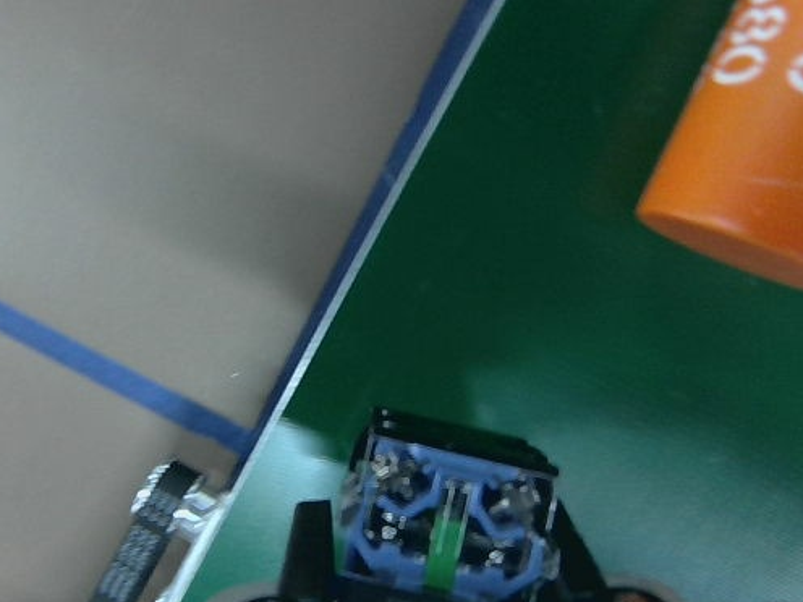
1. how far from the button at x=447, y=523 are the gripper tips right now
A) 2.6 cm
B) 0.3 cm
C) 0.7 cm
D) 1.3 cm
A
